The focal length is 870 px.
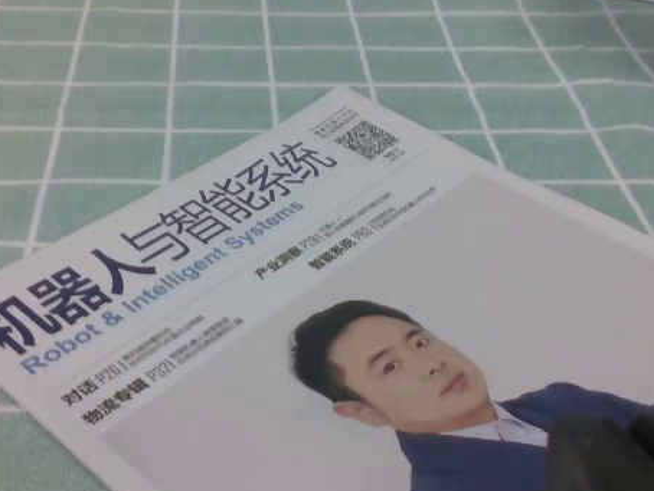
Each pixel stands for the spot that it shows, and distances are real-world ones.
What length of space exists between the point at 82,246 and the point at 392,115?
16.3cm

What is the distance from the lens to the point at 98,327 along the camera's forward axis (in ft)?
0.965

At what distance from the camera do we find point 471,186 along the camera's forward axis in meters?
0.374

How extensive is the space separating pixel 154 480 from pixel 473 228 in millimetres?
166

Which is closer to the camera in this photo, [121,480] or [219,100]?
[121,480]

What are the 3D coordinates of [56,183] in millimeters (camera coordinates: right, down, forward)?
(-111, -25, 356)

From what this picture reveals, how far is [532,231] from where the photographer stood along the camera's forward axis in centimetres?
35.2

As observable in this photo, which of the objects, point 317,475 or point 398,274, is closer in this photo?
point 317,475

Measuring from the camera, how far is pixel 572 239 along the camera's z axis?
34.8cm

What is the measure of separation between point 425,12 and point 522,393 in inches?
11.29

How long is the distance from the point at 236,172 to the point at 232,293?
0.251 feet

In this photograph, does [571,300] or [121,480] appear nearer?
[121,480]

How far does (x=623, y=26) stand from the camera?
19.93 inches

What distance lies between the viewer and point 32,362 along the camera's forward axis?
280mm

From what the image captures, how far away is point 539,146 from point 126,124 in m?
0.186

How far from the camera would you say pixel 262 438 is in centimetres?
26.2

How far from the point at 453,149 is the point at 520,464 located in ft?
0.568

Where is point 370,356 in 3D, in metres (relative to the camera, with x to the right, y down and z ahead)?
(0.015, 0.037, 0.292)

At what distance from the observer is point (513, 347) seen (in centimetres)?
29.9

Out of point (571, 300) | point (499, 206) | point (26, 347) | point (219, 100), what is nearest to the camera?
point (26, 347)

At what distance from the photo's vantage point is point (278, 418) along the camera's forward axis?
26.9 centimetres

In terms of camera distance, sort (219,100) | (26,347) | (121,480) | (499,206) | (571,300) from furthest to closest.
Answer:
(219,100) → (499,206) → (571,300) → (26,347) → (121,480)

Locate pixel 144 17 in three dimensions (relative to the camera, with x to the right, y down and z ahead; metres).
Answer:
(-0.099, -0.123, 0.478)
